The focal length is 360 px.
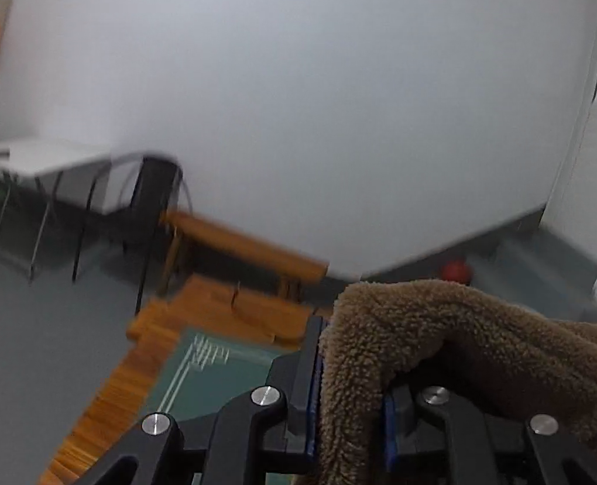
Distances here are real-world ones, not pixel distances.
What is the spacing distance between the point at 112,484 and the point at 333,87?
6.695 feet

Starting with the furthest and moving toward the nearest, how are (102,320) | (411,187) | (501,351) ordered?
1. (411,187)
2. (102,320)
3. (501,351)

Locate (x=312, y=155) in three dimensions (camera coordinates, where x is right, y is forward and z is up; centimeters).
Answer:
(7.6, 200.9, 49.2)

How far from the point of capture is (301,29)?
1766mm

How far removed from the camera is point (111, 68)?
75.38 inches

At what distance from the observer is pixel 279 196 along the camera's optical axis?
2.105 metres

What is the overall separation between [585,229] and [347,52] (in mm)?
1743

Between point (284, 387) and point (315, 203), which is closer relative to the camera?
point (284, 387)

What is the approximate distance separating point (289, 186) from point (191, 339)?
1.534m

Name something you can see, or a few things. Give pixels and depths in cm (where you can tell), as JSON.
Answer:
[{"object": "wooden platform", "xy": [230, 303], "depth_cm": 77.9}, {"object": "green mat", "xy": [213, 379], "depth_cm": 55.5}, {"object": "brown fleece garment", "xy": [500, 350], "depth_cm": 7.9}, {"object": "wooden bench", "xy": [242, 245], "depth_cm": 186.0}, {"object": "white table", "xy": [31, 157]}]

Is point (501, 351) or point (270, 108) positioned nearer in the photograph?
point (501, 351)

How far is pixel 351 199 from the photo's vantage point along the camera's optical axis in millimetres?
2073

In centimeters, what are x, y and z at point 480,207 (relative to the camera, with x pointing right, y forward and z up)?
(112.2, 201.4, 21.7)

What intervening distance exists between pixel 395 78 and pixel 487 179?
0.828 metres

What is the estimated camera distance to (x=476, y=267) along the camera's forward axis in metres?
1.978

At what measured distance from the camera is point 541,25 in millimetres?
1564

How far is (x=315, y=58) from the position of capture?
5.962 ft

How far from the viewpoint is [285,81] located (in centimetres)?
187.7
